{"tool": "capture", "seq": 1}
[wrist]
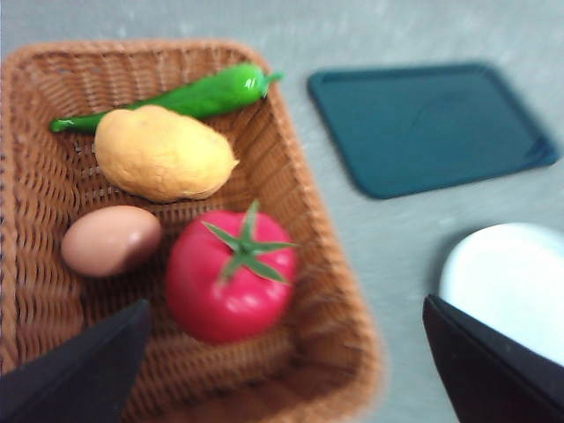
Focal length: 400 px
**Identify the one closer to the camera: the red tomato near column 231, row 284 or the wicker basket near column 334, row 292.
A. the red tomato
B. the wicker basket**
A

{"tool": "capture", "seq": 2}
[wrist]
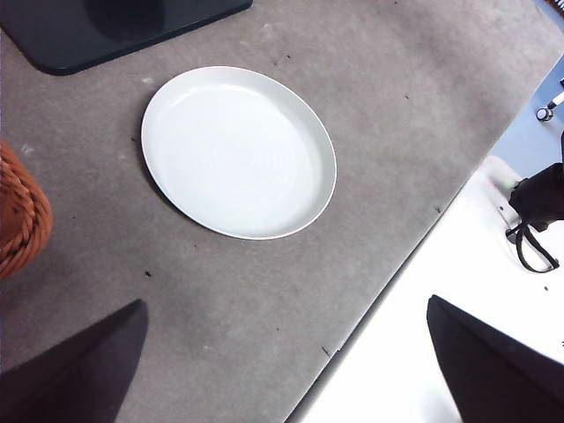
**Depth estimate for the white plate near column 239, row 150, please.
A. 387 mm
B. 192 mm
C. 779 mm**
A

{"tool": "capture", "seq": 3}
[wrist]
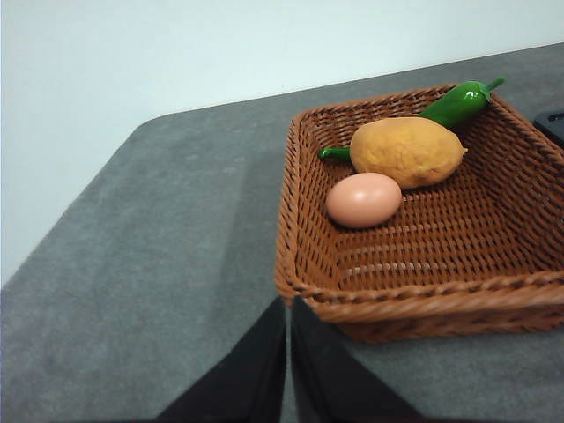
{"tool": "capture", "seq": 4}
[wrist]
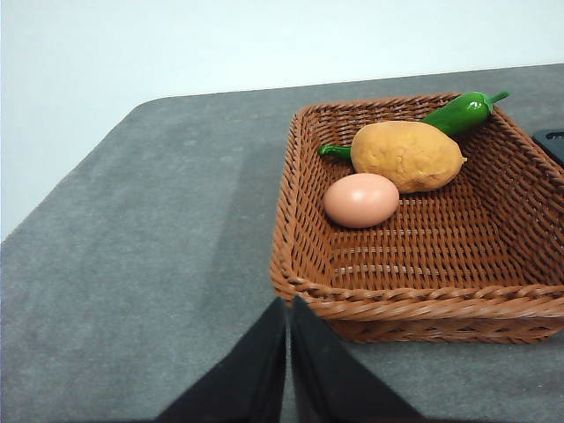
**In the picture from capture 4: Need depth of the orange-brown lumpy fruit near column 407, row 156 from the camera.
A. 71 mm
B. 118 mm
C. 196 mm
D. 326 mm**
D

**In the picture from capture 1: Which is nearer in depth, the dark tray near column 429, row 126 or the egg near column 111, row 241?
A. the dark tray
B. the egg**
B

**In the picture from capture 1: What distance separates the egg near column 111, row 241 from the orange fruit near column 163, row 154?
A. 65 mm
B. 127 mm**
A

